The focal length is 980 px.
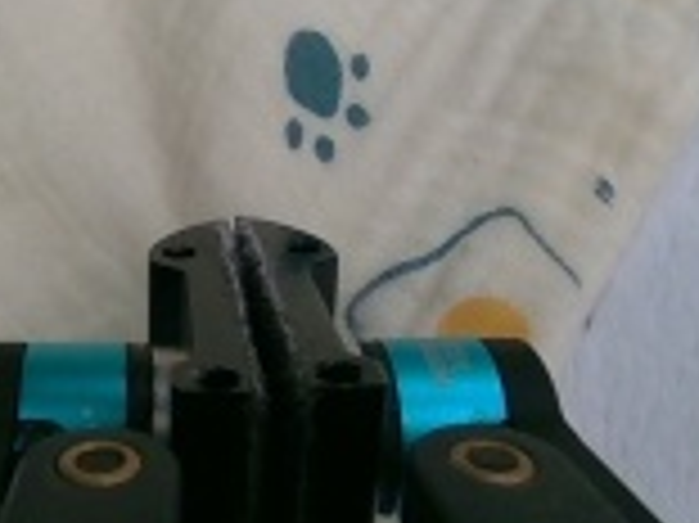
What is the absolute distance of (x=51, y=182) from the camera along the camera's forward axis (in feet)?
0.387

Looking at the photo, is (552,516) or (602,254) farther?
(602,254)

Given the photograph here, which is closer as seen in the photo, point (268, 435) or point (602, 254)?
point (268, 435)

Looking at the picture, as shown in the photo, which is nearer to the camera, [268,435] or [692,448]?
[268,435]

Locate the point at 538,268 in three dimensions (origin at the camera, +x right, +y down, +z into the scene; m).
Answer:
(0.021, 0.001, 0.123)

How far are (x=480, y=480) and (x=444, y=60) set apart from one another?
2.85 inches

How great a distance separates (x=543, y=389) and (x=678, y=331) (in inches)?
1.64

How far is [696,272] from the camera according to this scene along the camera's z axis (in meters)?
0.126

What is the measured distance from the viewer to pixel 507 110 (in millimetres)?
131

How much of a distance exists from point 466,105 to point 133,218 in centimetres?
4.5

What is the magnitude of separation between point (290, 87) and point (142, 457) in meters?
0.068

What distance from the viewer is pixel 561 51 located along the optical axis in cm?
13.5

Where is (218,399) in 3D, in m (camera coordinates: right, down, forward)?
(-0.010, 0.011, 0.075)

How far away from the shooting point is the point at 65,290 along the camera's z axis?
113 mm

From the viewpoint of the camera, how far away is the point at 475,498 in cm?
7.0

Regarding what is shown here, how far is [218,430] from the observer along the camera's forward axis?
7.6 centimetres

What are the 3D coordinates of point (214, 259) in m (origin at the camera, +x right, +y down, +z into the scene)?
(-0.013, 0.000, 0.092)

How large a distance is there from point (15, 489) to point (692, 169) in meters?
0.096

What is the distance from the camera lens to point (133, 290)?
0.370ft

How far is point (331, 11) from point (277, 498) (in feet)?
0.238

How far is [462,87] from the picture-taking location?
0.430 ft
